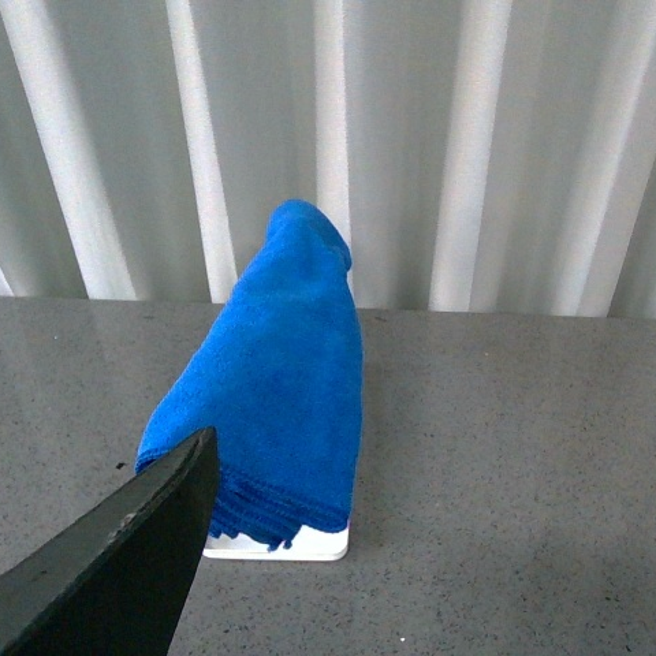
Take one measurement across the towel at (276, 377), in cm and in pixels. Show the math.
Physical size ≈ 11.2 cm
Edges: (207, 336), (360, 429)
Size in pixels = √((360 − 207)² + (429 − 336)²) = 179 px
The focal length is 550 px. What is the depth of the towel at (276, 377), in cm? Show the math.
Depth = focal length × physical size / size in pixels = 550 × 11.2 / 179 = 34.4 cm
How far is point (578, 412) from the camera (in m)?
0.546
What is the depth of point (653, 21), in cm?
53.3
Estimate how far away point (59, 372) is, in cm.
56.4
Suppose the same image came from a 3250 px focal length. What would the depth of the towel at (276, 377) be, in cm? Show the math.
Depth = focal length × physical size / size in pixels = 3250 × 11.2 / 179 = 203.4 cm
